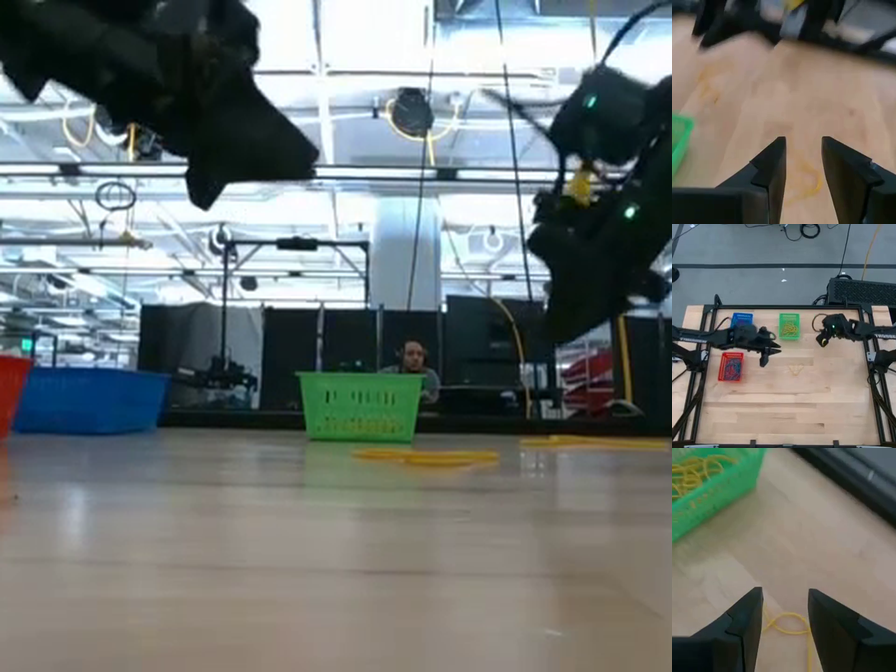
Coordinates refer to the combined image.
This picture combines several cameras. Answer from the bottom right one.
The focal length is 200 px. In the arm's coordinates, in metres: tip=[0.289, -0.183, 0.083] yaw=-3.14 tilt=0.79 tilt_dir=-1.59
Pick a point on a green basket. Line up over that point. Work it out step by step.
Green basket: pixel (674, 485)
Going straight down, the gripper lands at: (776, 620)
Offset right in the picture ≈ -0.117 m
Offset up in the picture ≈ 0.145 m
Picture right, in the arm's axes = (cos(yaw), sin(yaw)) = (cos(-3.14), sin(-3.14)) = (-1.000, -0.002)
Picture up, in the arm's axes = (-sin(yaw), cos(yaw)) = (0.002, -1.000)
Move = offset right × picture right + offset up × picture up = -0.117 × (-1.000, -0.002) + 0.145 × (0.002, -1.000) = (0.117, -0.145) m
Goal = tip + move = (0.289, -0.183) + (0.117, -0.145) = (0.406, -0.328) m
Length of the move = √(0.117² + (-0.145)²) = 0.186 m
Lined up before the move (within 0.02 m)? 0.186 ≥ 0.02, so no
